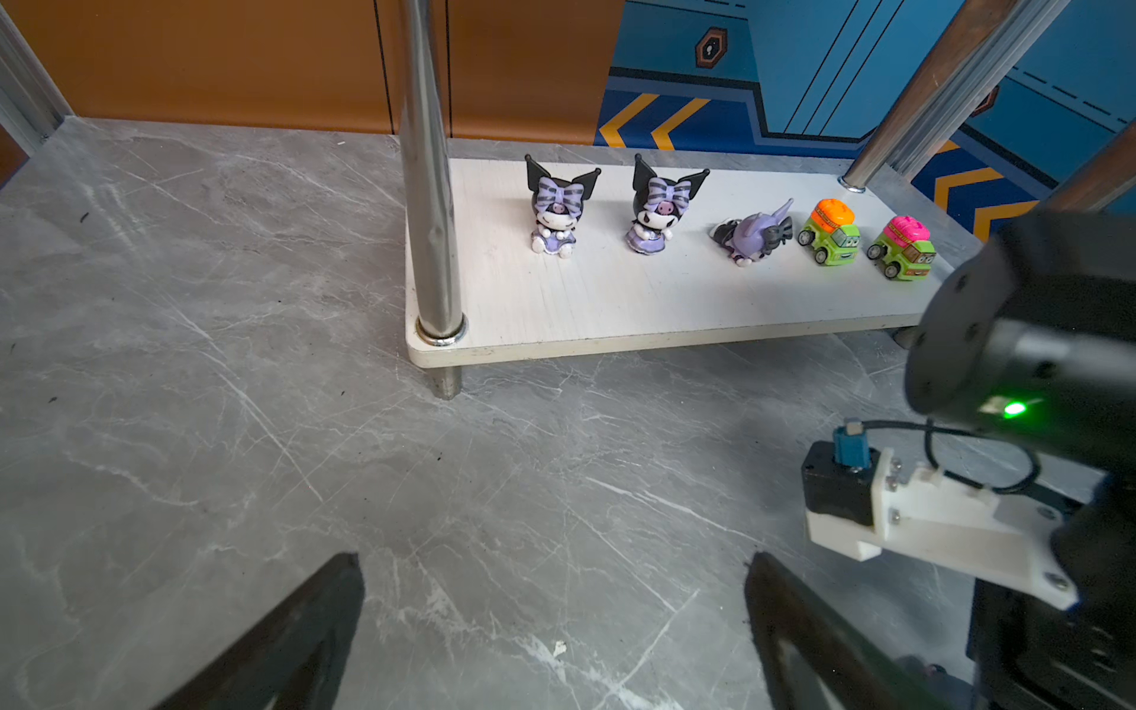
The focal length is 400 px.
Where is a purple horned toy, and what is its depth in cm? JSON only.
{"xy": [755, 235], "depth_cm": 30.4}
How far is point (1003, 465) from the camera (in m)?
0.34
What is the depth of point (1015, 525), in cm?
16.4
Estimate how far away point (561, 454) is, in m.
0.28
